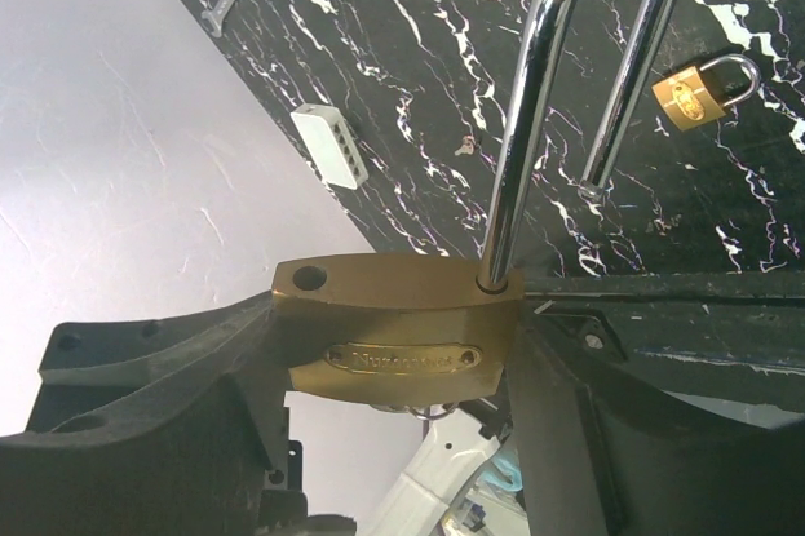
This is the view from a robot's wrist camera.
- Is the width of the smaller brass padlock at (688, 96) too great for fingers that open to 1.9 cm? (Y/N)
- Y
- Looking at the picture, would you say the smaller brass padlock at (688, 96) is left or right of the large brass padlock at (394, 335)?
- right
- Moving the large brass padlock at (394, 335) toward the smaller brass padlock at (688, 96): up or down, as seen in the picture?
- up
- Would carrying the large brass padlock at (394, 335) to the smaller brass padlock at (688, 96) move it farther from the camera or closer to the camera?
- farther
